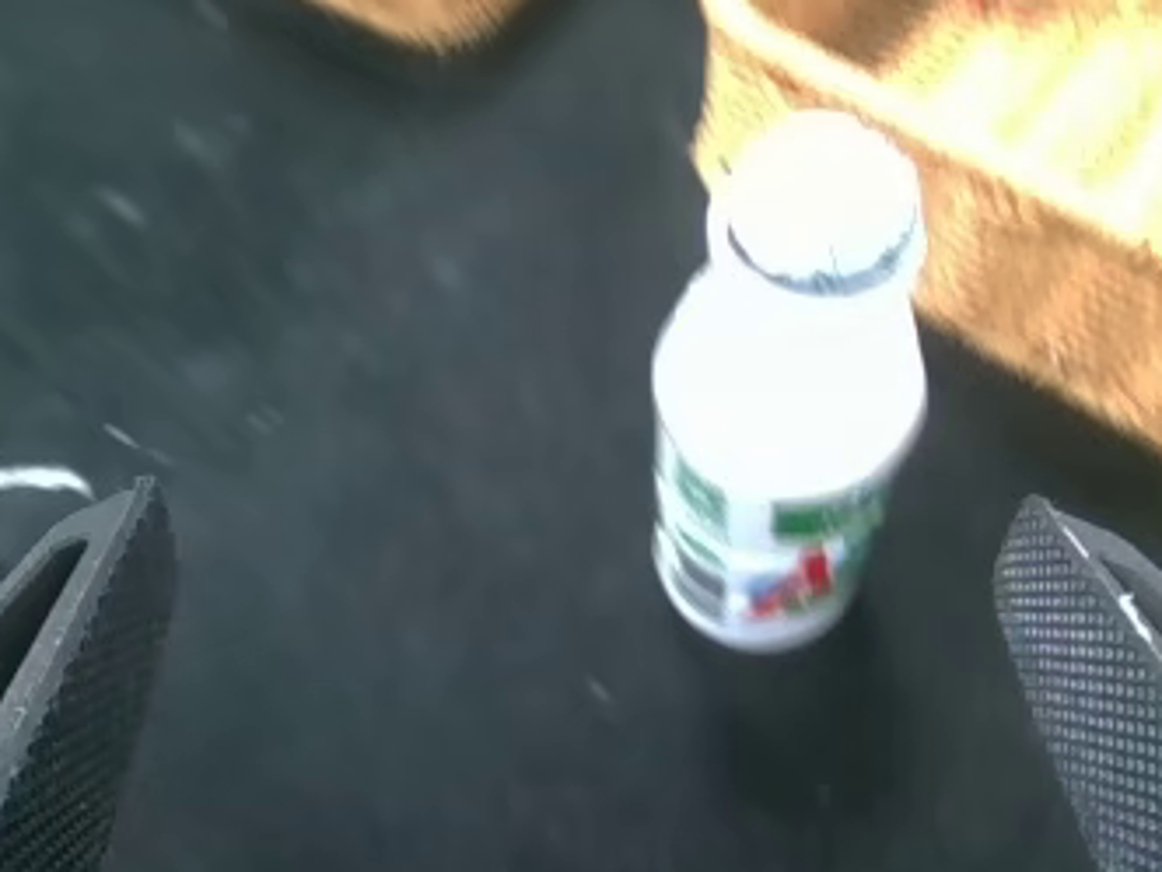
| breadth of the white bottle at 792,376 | 0.049 m |
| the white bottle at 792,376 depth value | 0.197 m |
